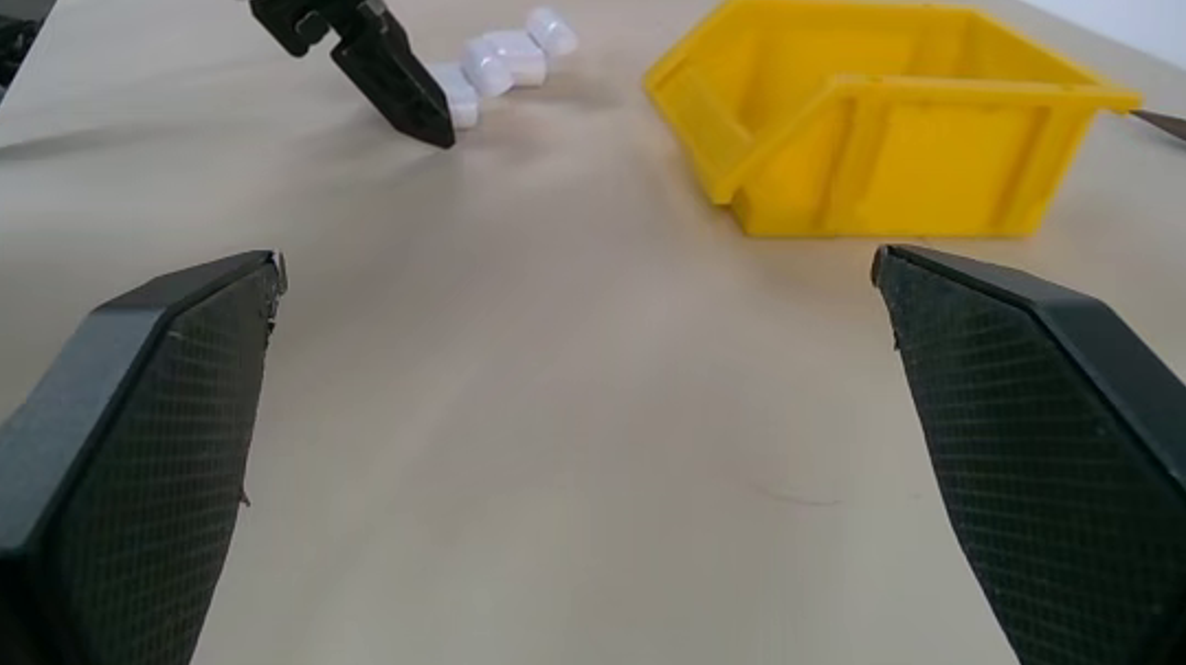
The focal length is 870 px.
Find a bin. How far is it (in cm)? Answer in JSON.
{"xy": [829, 117], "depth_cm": 34.4}
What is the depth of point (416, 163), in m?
0.42
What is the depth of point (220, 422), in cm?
8.2
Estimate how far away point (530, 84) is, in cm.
49.8
